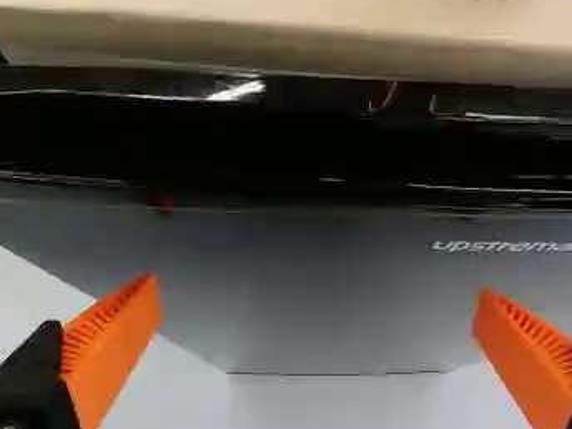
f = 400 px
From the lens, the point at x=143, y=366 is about 0.825 meters away.
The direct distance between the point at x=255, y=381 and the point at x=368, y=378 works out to 0.228 meters.
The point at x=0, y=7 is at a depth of 0.143 meters.
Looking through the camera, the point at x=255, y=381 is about 0.808 meters away.
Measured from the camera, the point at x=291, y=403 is 0.788 meters away.
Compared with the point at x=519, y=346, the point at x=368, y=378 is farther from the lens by 0.667 meters.
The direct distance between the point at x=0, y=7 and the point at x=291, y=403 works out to 0.790 meters.
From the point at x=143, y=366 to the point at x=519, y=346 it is 0.819 meters.
